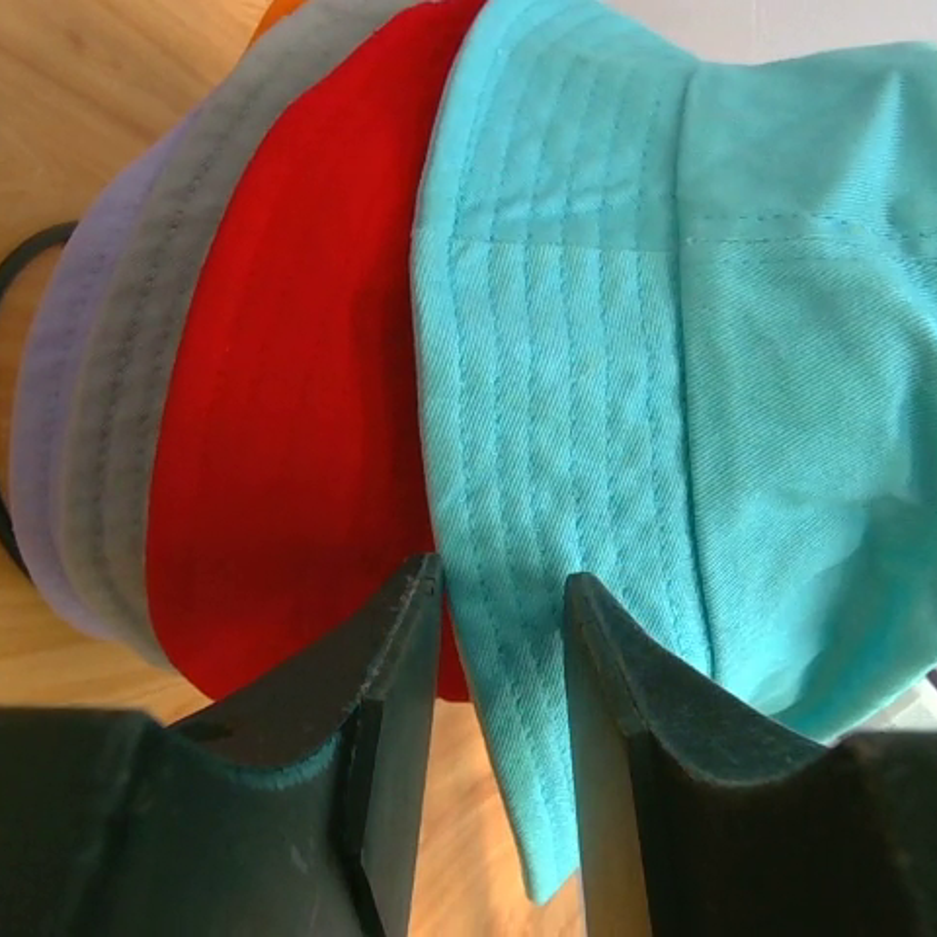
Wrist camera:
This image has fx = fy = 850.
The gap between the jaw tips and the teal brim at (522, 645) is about 13 millimetres.
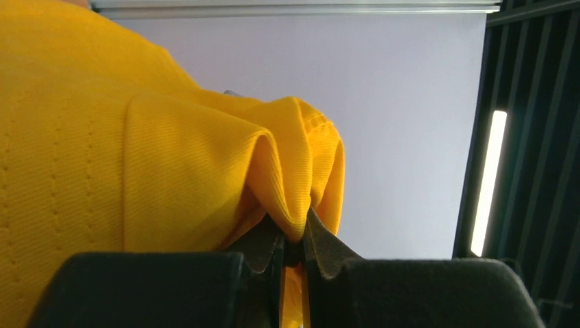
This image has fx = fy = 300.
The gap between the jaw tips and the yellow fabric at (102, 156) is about 87 millimetres.
